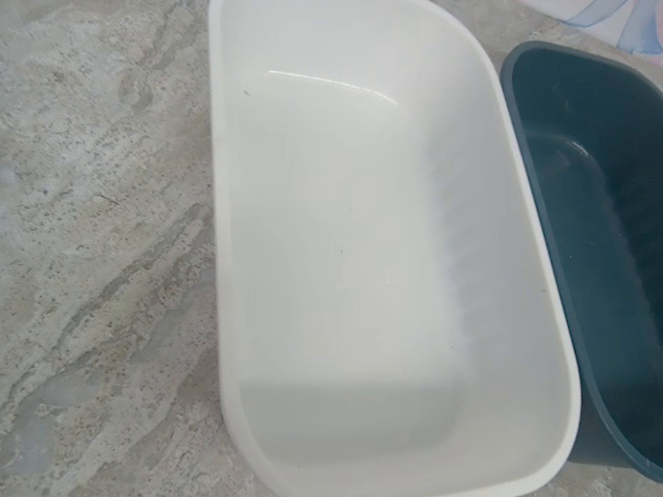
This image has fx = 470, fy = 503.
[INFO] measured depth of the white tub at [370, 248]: 27 cm
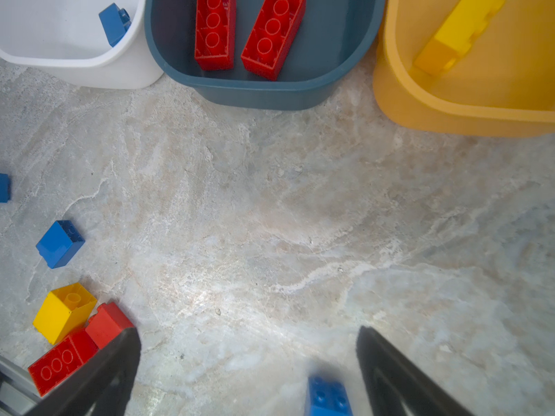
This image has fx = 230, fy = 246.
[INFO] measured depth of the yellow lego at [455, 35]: 18 cm
